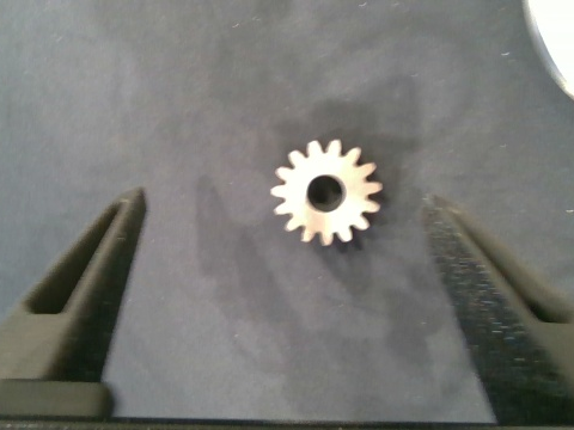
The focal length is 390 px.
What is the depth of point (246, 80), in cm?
17.2
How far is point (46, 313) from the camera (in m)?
0.079
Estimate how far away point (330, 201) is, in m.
0.173
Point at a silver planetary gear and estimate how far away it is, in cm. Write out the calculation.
Position in the image: (337, 207)
Edge pixels: (273, 195), (380, 189)
Size in the image = sqrt((380 - 273)^2 + (195 - 189)^2) = 107 px
Physical size ≈ 4.5 cm
Distance = focal length * physical size / size in the image = 390 * 4.5 / 107 = 16.4 cm
